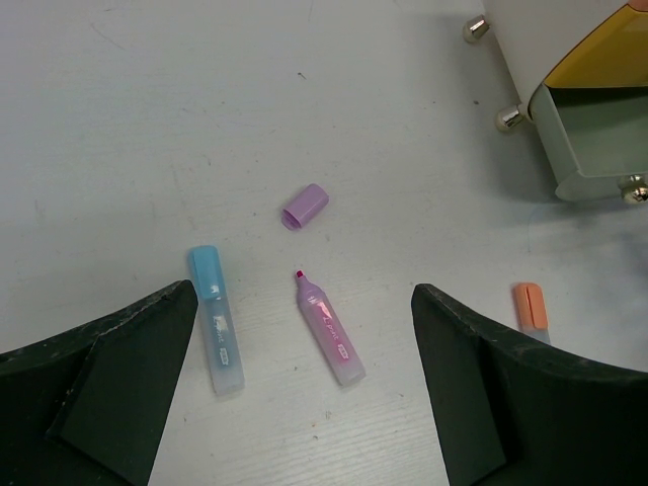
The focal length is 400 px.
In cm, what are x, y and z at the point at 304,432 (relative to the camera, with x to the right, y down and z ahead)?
(-1.0, 14.7, 31.2)

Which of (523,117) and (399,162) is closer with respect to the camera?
(399,162)

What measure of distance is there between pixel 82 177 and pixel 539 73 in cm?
41.2

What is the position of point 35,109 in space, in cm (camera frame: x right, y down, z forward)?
(-24.2, -11.8, 33.9)

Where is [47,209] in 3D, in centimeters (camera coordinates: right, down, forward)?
(-21.8, -3.1, 31.8)

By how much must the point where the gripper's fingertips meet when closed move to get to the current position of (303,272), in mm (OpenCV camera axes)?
(-6, 6, 201)

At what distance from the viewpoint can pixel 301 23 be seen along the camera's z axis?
17.07 inches

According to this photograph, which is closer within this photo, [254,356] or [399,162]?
[254,356]

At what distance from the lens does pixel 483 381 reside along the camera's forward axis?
8.7 cm

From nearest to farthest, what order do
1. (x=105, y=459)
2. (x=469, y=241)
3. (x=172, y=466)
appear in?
(x=105, y=459) < (x=172, y=466) < (x=469, y=241)

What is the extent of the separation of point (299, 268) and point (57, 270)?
7.55 inches

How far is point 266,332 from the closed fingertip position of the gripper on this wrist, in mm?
191

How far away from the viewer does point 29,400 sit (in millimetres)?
66

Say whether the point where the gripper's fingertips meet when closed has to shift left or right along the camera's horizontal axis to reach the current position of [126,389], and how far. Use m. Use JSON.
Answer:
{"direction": "left", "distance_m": 0.042}

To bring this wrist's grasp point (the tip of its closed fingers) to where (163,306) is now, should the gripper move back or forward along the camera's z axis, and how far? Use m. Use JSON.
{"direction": "back", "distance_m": 0.028}

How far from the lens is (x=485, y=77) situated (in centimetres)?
47.2

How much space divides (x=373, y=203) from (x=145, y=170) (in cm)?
21.0

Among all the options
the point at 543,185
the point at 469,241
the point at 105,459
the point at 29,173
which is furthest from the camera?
the point at 543,185

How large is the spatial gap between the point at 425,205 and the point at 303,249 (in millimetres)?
137

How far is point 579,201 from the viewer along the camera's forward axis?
1.471ft

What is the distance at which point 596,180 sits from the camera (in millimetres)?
358

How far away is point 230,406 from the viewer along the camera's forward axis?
0.306 meters

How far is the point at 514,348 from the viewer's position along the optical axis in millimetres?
84

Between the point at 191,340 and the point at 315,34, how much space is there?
1.128ft

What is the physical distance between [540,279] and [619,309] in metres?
0.098

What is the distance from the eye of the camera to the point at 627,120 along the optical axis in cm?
45.3

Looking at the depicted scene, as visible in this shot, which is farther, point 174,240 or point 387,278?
point 387,278
